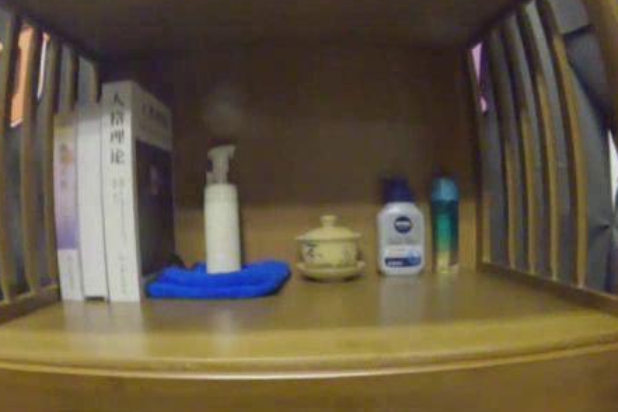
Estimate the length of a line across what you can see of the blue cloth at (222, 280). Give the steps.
True span ≈ 15.4 cm
Edge pixels: (148, 285), (288, 277)
Apparent span = sqrt((288 - 148)^2 + (285 - 277)^2) = 140 px
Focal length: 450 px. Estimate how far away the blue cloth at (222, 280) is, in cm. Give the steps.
Depth = focal length * true span / apparent span = 450 * 15.4 / 140 = 49.5 cm
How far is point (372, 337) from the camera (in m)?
0.305
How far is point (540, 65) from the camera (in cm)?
35.3
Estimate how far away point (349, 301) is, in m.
0.425
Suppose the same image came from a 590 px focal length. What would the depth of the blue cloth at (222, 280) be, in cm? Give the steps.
Depth = focal length * true span / apparent span = 590 * 15.4 / 140 = 64.9 cm
